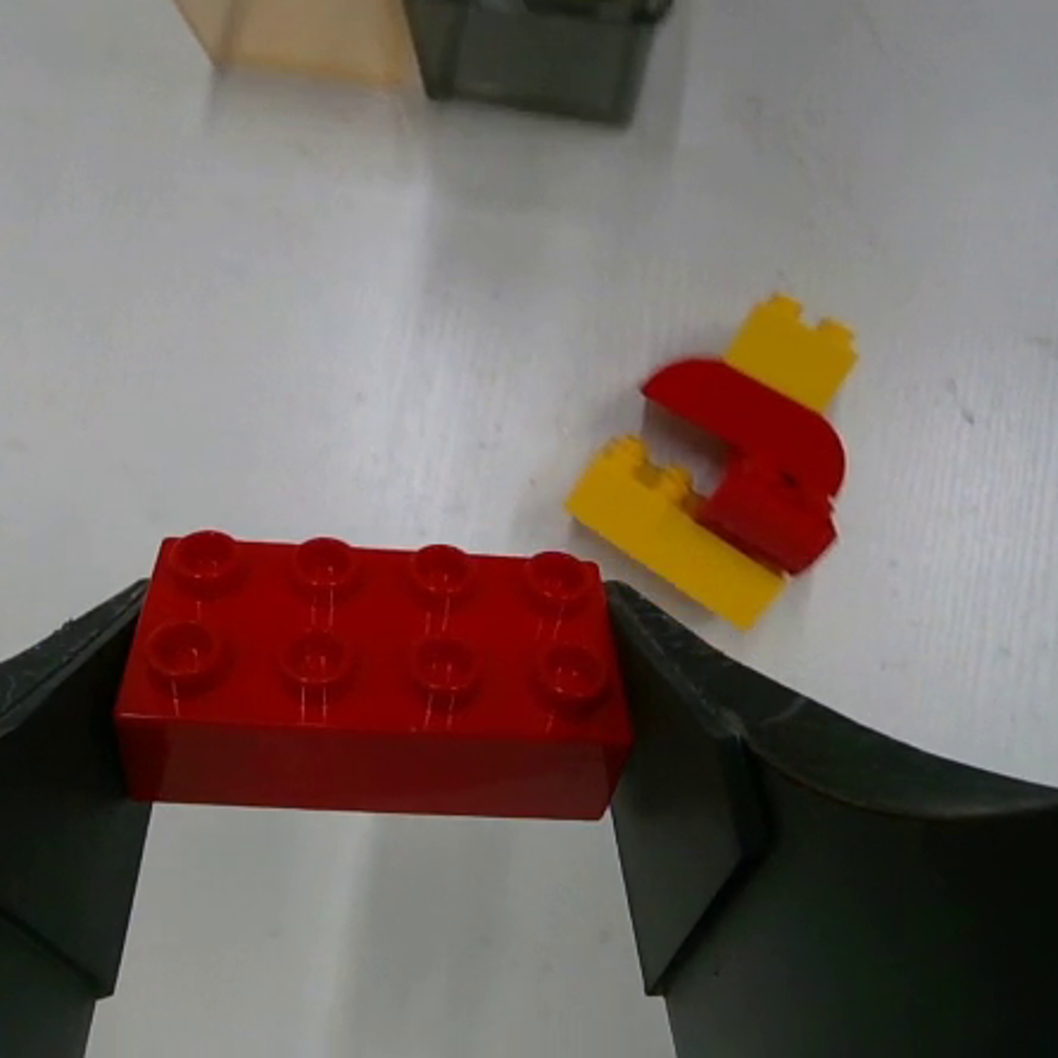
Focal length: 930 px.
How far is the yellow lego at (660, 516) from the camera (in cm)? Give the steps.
True span ≈ 6.2 cm
Edges: (589, 466), (773, 597)
Span in pixels = √((773 − 589)² + (597 − 466)²) = 226 px
Distance from the camera = focal length × true span / span in pixels = 930 × 6.2 / 226 = 25.5 cm
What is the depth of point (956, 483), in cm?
28.7
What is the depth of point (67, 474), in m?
0.318
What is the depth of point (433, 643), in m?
0.117
